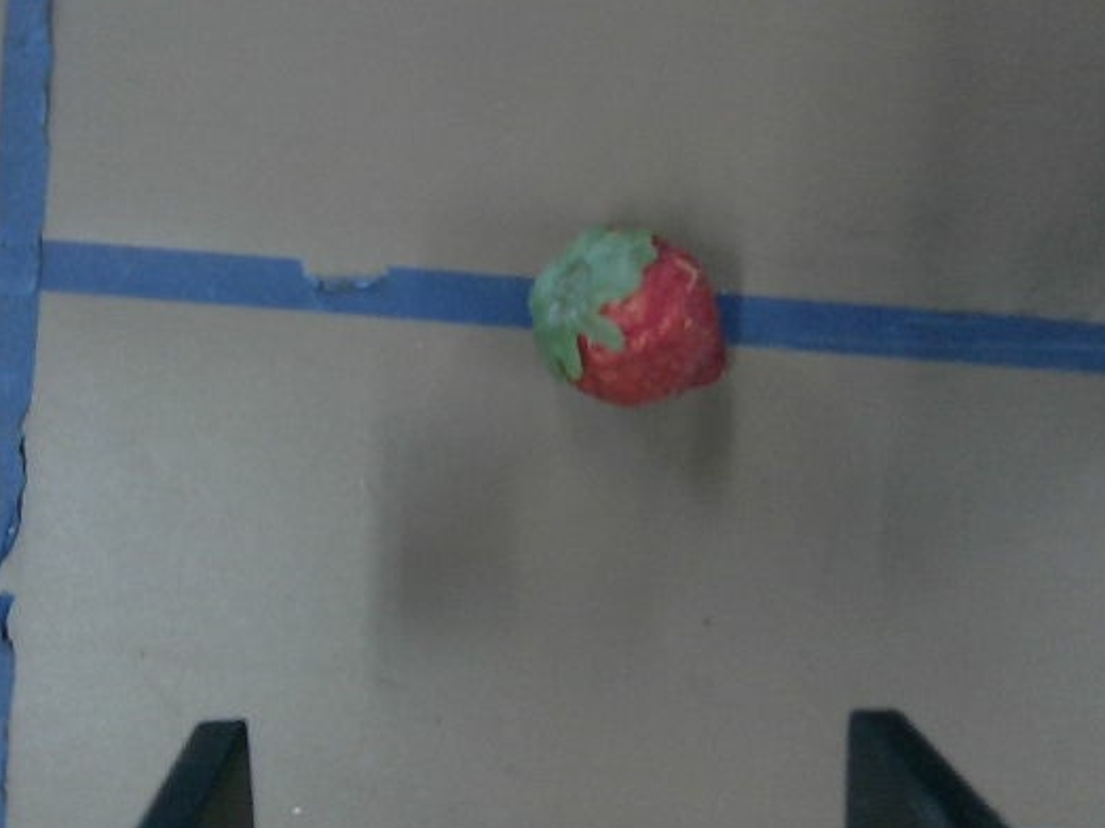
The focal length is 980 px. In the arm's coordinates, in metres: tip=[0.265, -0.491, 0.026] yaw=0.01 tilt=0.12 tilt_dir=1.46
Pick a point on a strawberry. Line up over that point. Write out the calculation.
Strawberry: at (622, 307)
Going straight down, the gripper lands at: (530, 683)
Gap right in the image: about 0.015 m
Gap up in the image: about 0.070 m
Image right, in the arm's axes = (cos(yaw), sin(yaw)) = (cos(0.01), sin(0.01)) = (1.000, 0.010)
Image up, in the arm's axes = (-sin(yaw), cos(yaw)) = (-0.010, 1.000)
Move = gap right * image right + gap up * image up = 0.015 * (1.000, 0.010) + 0.070 * (-0.010, 1.000) = (0.014, 0.070) m
New position = tip + move = (0.265, -0.491) + (0.014, 0.070) = (0.279, -0.421) m
Distance to move = sqrt(0.014^2 + 0.070^2) = 0.071 m
Lined up before the move (within 0.02 m)? 0.071 >= 0.02, so no
